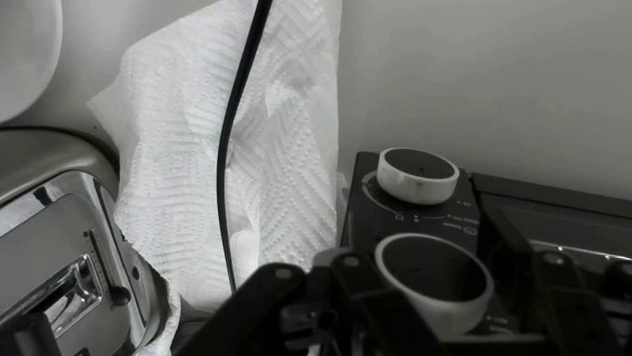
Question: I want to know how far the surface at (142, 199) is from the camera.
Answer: 30 cm.

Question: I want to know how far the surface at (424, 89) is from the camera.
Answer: 30 cm.

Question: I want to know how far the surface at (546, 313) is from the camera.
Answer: 9 cm.

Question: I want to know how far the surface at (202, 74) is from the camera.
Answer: 30 cm.

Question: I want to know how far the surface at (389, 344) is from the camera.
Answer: 8 cm.

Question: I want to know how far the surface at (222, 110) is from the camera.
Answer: 31 cm.

